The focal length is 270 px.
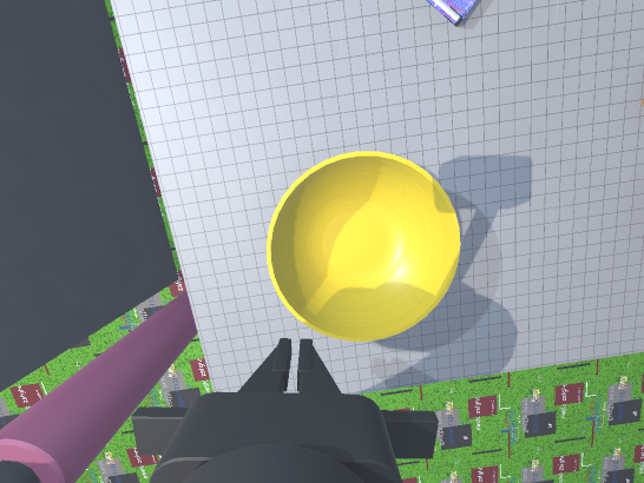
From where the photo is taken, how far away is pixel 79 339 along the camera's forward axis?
1.642ft

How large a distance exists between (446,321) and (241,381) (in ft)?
0.654

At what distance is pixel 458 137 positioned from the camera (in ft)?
0.728

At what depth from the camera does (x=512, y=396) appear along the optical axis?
1.028 m

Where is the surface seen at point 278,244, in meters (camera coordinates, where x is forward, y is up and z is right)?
(0.197, -0.003, -0.031)

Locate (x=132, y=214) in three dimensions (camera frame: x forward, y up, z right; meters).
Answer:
(0.720, 0.070, -0.509)

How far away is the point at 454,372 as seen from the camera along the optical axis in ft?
0.842

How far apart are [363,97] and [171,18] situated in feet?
0.493

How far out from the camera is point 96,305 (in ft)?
1.810

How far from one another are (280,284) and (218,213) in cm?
8.3

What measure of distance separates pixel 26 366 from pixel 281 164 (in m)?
0.534

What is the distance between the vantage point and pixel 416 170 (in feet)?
0.595

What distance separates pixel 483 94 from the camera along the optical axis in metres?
0.218

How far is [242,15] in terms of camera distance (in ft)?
0.661
